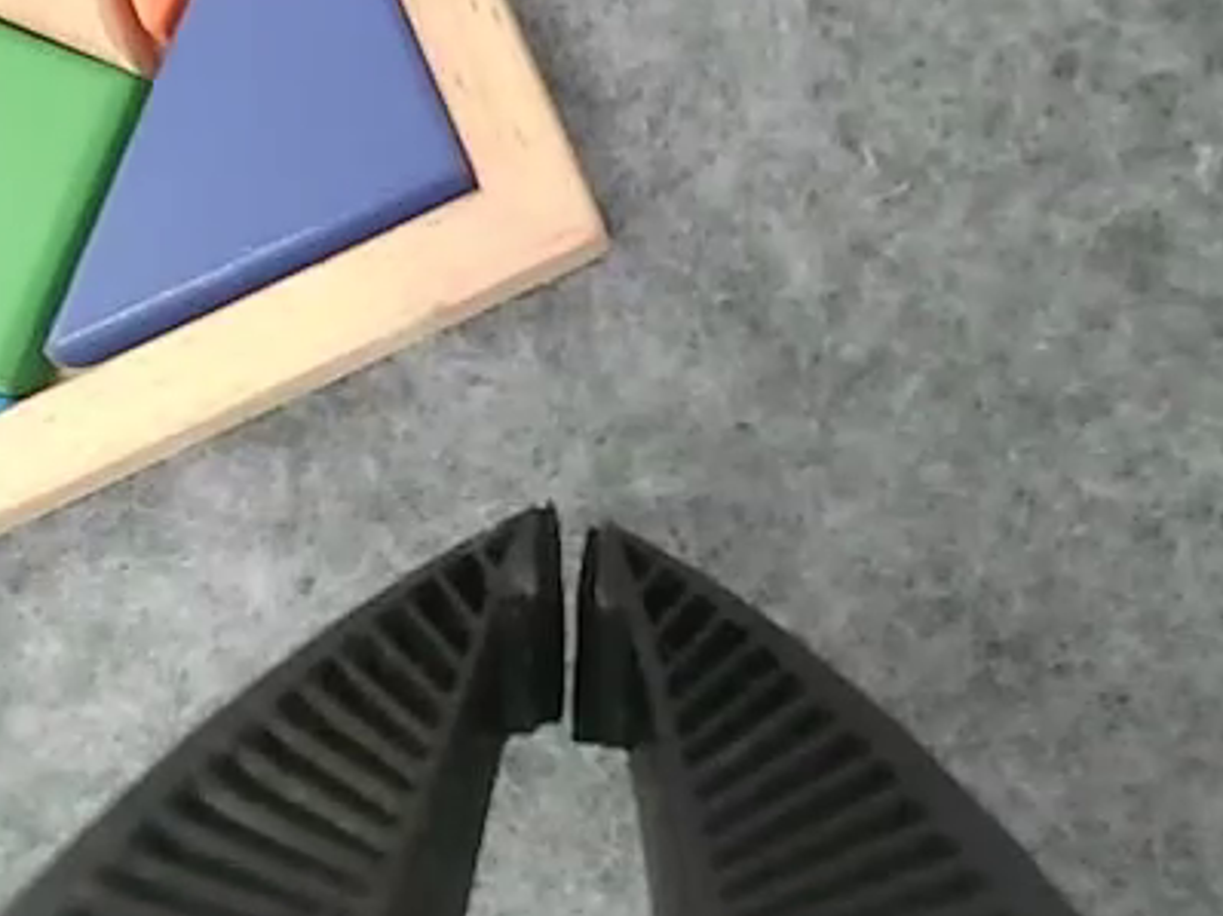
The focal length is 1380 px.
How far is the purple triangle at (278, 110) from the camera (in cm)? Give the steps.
Actual size ≈ 3.4 cm
Edges: (164, 62), (466, 189)
Size in pixels = √((466 - 164)² + (189 - 62)²) = 328 px
Depth = focal length · actual size / size in pixels = 1380 · 3.4 / 328 = 14.3 cm
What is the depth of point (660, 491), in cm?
13.8
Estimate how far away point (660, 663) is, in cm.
10.6
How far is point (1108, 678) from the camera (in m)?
0.131
